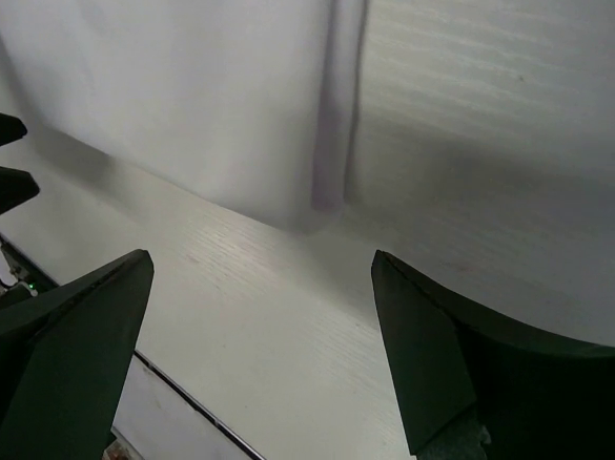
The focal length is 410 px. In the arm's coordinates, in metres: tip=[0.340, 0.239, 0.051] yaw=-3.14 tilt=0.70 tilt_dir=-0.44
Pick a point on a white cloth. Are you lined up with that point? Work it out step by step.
White cloth: pixel (202, 68)
Where the gripper would land if lowered straight down: (319, 212)
Offset right in the picture: about -0.061 m
Offset up in the picture: about 0.050 m
Picture right, in the arm's axes = (cos(yaw), sin(yaw)) = (cos(-3.14), sin(-3.14)) = (-1.000, -0.002)
Picture up, in the arm's axes = (-sin(yaw), cos(yaw)) = (0.002, -1.000)
Move = offset right * picture right + offset up * picture up = -0.061 * (-1.000, -0.002) + 0.050 * (0.002, -1.000) = (0.061, -0.050) m
Goal = tip + move = (0.340, 0.239) + (0.061, -0.050) = (0.401, 0.189) m
Distance to move = sqrt(0.061^2 + (-0.050)^2) = 0.079 m
Lined up (within 0.02 m)? 0.079 >= 0.02, so no
